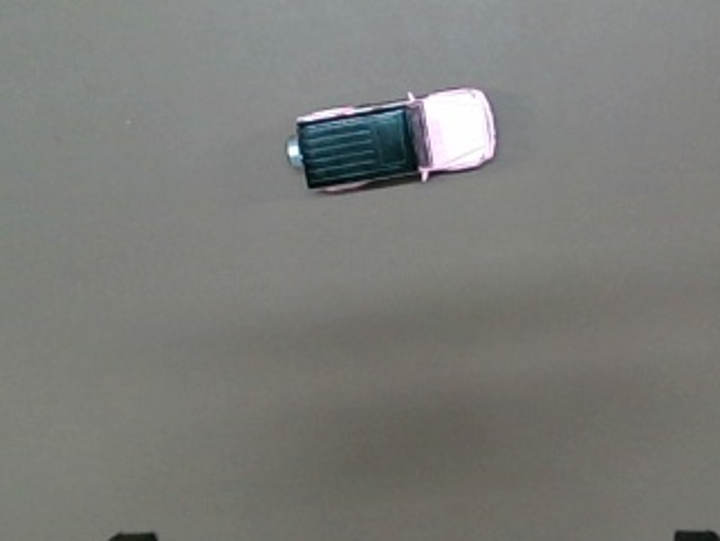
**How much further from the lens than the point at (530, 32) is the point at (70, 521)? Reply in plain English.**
Roughly 9.7 cm farther from the camera.

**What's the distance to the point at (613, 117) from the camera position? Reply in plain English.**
55.6 cm, roughly.

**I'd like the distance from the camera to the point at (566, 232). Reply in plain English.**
57.4 cm or so.

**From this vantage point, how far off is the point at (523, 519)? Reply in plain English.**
Close to 61.3 cm.

